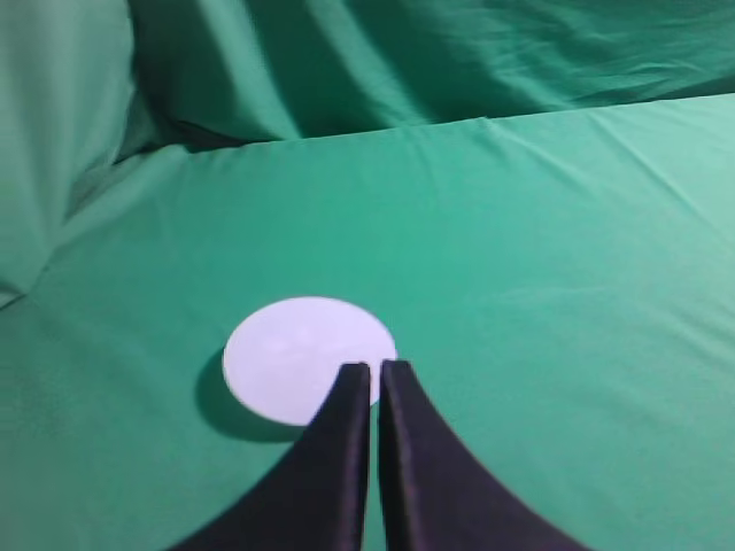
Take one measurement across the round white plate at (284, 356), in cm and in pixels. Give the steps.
Real size ≈ 11.7 cm
Edges: (227, 384), (388, 332)
Size in the image = √((388 - 227)² + (384 - 332)²) = 169 px
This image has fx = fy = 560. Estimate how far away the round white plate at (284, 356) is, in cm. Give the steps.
Distance from the camera = focal length × real size / size in the image = 560 × 11.7 / 169 = 38.8 cm
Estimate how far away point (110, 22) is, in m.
0.596
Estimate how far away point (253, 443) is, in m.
0.340
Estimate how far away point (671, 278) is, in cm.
44.1
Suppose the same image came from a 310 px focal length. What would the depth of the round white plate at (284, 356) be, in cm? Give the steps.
Distance from the camera = focal length × real size / size in the image = 310 × 11.7 / 169 = 21.5 cm
